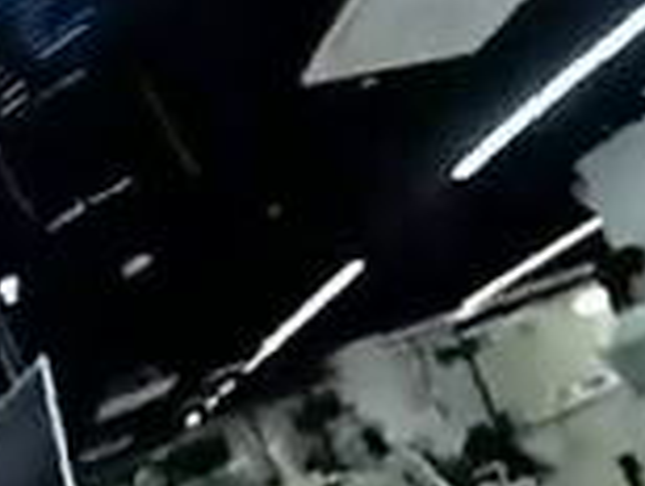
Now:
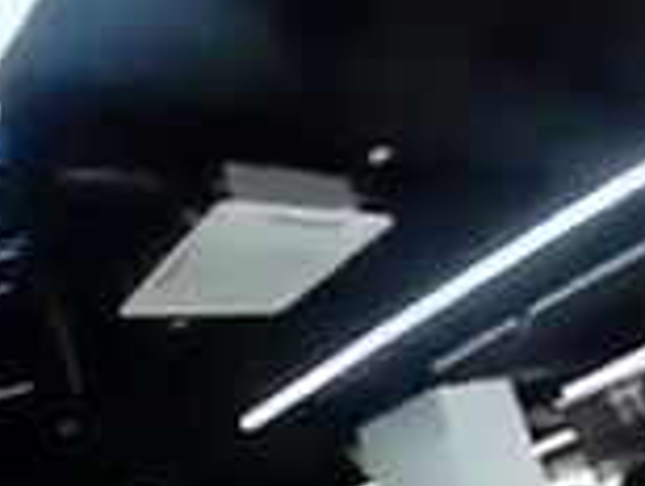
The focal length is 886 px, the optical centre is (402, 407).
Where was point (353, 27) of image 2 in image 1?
out of view
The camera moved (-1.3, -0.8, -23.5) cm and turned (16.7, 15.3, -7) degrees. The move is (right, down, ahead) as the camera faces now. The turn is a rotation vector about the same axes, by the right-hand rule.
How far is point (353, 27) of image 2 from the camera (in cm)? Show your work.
In image 1: out of view, so can't triangulate
Depth ≈ 301.8 cm
